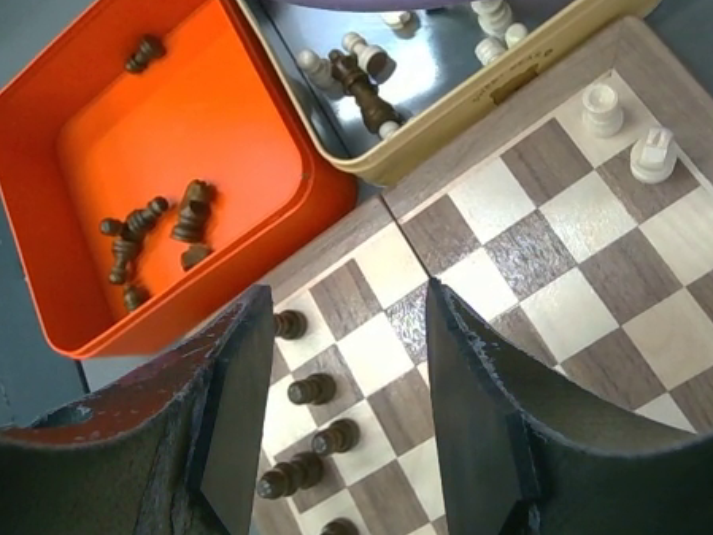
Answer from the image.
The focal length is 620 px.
<question>Is the board at pixel (x=596, y=267) right of the claw? Reply YES or NO.</question>
<answer>YES</answer>
<question>Where is the board at pixel (x=596, y=267) vertically in the frame compared to the orange tray at pixel (x=88, y=138), up or down?</question>
<answer>down</answer>
<question>left or right: which way does the orange tray at pixel (x=88, y=138) go to reach the board at pixel (x=596, y=267)?</question>
<answer>right</answer>
<question>Is the board at pixel (x=596, y=267) a place that the orange tray at pixel (x=88, y=138) reaches by moving closer to the camera or farther from the camera?</question>
<answer>closer</answer>
